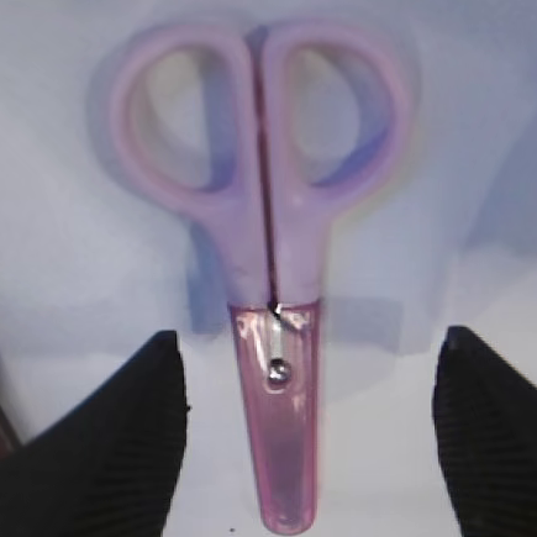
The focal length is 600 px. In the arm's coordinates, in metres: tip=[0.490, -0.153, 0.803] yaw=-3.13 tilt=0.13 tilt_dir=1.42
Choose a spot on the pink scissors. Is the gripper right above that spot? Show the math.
Pink scissors: pixel (272, 317)
Spot straight below the gripper: (307, 326)
Gap right in the picture ≈ -0.008 m
Gap up in the picture ≈ 0.002 m
Picture right, in the arm's axes = (cos(yaw), sin(yaw)) = (cos(-3.13), sin(-3.13)) = (-1.000, -0.012)
Picture up, in the arm's axes = (-sin(yaw), cos(yaw)) = (0.012, -1.000)
Move = gap right * picture right + gap up * picture up = -0.008 * (-1.000, -0.012) + 0.002 * (0.012, -1.000) = (0.008, -0.002) m
Goal = tip + move = (0.490, -0.153) + (0.008, -0.002) = (0.498, -0.155) m
Length of the move = sqrt(0.008^2 + (-0.002)^2) = 0.008 m
Lined up (within 0.02 m)? 0.008 < 0.02, so yes
